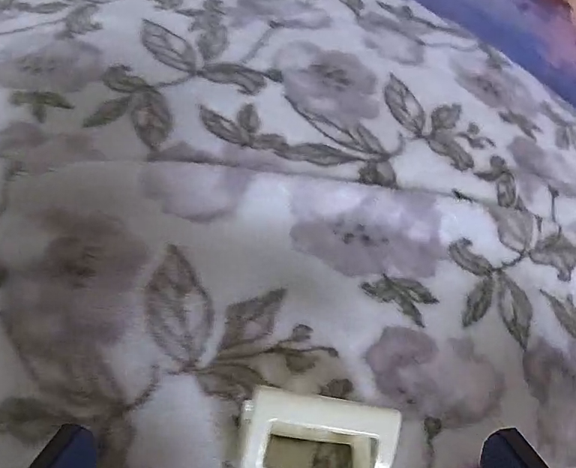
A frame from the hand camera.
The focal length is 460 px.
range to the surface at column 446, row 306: 21 centimetres.
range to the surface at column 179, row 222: 20 centimetres.
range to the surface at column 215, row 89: 24 centimetres.
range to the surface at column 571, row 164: 29 centimetres.
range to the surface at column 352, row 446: 15 centimetres.
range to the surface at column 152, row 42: 26 centimetres.
